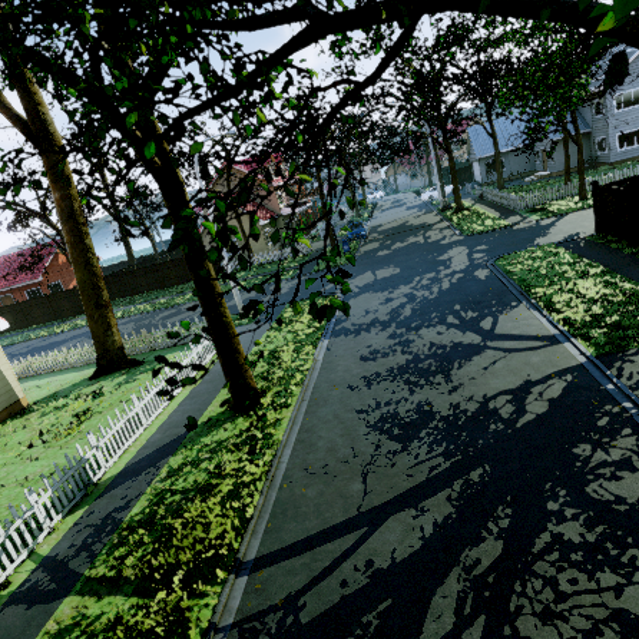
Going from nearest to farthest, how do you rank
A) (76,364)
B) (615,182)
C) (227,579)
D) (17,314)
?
(227,579)
(615,182)
(76,364)
(17,314)

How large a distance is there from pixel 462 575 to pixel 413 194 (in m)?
73.4

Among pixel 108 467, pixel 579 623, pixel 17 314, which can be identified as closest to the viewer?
pixel 579 623

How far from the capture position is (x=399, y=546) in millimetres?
6774

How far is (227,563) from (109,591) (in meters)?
1.98

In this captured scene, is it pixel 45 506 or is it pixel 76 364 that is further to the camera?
pixel 76 364

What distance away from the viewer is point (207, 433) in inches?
461

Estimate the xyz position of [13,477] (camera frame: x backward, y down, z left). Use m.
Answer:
(-11.78, 4.19, 8.08)

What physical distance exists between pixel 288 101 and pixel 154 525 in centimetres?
782

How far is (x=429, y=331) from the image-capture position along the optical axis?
14799mm

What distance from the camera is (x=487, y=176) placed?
50.2 m

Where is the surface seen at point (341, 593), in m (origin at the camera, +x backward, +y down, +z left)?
(-6.24, 3.78, -0.30)

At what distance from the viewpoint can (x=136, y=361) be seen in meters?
19.3

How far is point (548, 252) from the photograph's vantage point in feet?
64.4

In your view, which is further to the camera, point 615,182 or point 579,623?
point 615,182

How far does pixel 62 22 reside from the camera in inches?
226

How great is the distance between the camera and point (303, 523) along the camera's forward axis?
7757 millimetres

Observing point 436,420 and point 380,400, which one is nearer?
point 436,420

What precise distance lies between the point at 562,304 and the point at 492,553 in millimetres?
9704

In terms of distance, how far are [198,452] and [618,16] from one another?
1091 centimetres

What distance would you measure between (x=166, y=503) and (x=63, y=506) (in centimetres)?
273

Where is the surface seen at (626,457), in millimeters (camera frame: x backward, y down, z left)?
(-7383, 2209, -4871)

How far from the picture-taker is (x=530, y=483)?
289 inches
